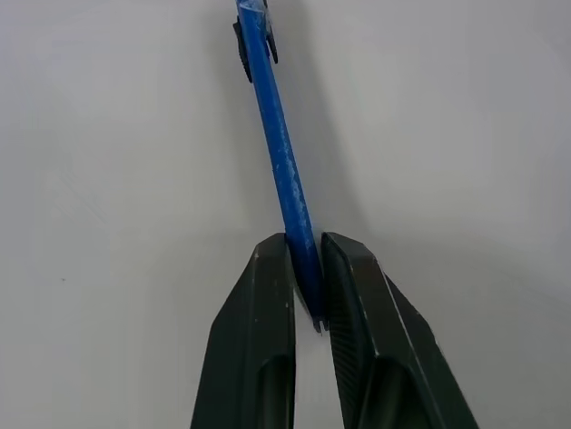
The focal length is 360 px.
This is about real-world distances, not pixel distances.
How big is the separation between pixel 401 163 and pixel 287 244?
0.163ft

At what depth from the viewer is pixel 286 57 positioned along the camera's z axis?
0.13m

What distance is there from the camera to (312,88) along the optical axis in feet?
0.40

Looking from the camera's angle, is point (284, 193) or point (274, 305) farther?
point (284, 193)

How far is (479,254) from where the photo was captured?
101 mm

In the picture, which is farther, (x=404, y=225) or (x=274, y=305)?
(x=404, y=225)

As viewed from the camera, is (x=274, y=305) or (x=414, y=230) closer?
(x=274, y=305)

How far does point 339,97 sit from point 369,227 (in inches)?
1.80

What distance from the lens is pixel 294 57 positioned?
0.13 meters

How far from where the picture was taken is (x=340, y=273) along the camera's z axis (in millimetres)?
76

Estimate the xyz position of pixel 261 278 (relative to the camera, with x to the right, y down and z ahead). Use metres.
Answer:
(-0.005, 0.013, 0.073)

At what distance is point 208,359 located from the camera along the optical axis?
61mm

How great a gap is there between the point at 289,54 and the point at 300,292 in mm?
85

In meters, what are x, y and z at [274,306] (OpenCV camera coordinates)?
(-0.002, 0.017, 0.066)

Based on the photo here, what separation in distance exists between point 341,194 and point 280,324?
0.06 m

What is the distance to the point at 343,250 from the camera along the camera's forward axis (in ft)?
0.27

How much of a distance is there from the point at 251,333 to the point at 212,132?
0.266ft

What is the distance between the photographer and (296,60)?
126mm

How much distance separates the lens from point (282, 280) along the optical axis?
72 millimetres

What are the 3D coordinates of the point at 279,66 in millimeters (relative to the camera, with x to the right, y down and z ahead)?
(-2, -52, 126)
